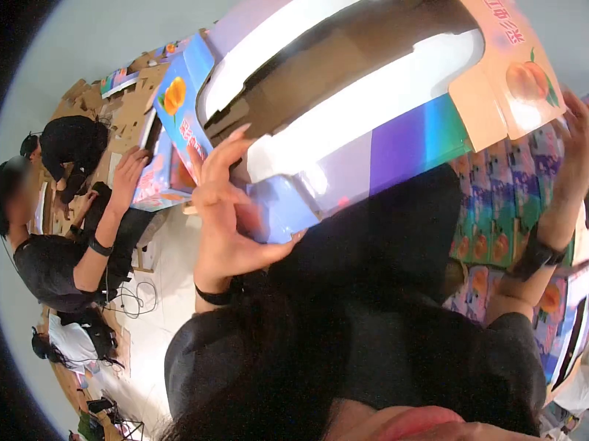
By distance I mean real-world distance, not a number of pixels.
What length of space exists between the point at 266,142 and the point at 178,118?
128mm

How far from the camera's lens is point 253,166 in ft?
0.666

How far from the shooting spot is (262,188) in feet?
0.676

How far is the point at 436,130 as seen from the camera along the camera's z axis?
0.135m

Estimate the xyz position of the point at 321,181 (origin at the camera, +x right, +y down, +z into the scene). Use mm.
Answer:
(23, -33, 190)

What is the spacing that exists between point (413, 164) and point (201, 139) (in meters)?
0.208

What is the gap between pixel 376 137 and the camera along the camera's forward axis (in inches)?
6.12

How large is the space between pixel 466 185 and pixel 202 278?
2.598 ft

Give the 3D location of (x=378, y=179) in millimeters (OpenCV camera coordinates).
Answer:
(67, -33, 172)

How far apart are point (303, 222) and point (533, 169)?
54.4 centimetres

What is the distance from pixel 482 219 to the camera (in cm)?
50.2

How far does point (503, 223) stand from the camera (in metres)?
0.407

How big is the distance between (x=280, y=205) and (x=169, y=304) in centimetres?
109.5

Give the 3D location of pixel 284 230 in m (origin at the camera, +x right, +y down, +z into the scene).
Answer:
(-0.010, 0.010, 0.220)

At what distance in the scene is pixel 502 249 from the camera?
0.401 m

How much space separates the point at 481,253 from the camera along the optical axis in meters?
0.502

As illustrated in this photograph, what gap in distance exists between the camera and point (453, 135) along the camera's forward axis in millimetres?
131
